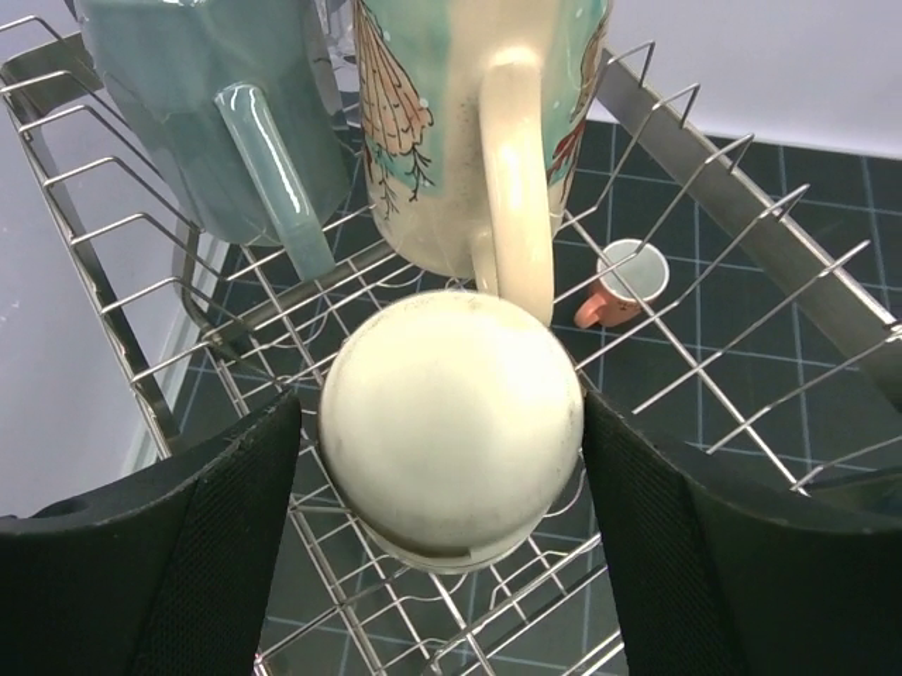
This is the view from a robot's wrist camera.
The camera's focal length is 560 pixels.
If a wiper moved rightward across the whole photo, which would it pass later, the pink mug at 612,306 or the handle at 243,106?
(A) the handle
(B) the pink mug
B
In the unaltered camera image, is the pink mug at 612,306 to the right or left of the gripper?
(A) right
(B) left
A
If rows were numbered upward starting from the bottom edge, which of the handle at 243,106 or the pink mug at 612,306 would be in a higher-numbered row?
(A) the handle
(B) the pink mug
A
Someone sharing the camera's viewpoint is told to glance toward the handle at 243,106. With 12 o'clock straight ahead, should they glance nearer 9 o'clock or 3 o'clock?
(A) 9 o'clock
(B) 3 o'clock
A
